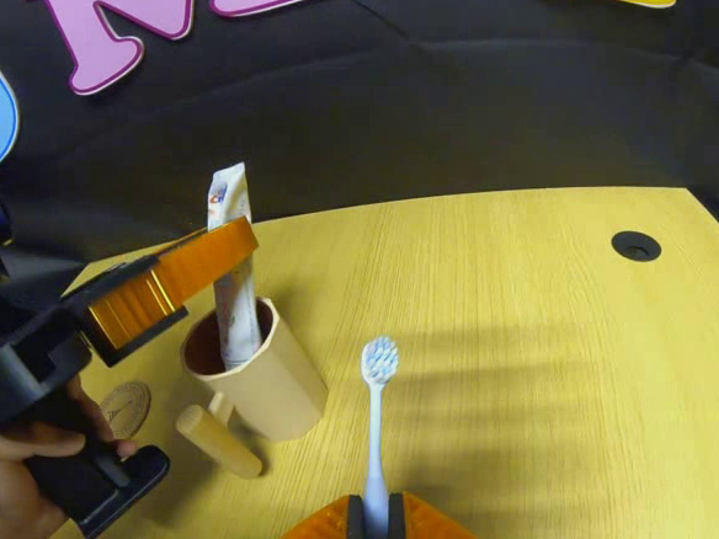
Tell me the distance from the camera to the desk near <566, 387>. [cm]
=> 24.9
checking depth order, the cup near <265, 374> or pixel <518, 95> nearer the camera?
=> cup near <265, 374>
Which object, pixel <100, 241> or pixel <451, 351>, has more distance to the camera?
=> pixel <100, 241>
